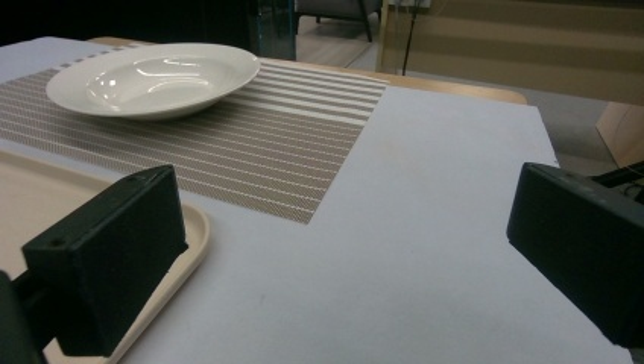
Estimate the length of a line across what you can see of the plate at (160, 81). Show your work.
Actual size ≈ 19.8 cm
Edges: (47, 92), (258, 73)
Apparent size = sqrt((258 - 47)^2 + (92 - 73)^2) = 212 px
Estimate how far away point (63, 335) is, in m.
0.060
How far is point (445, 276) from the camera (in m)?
0.191
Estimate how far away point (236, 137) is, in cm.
31.7
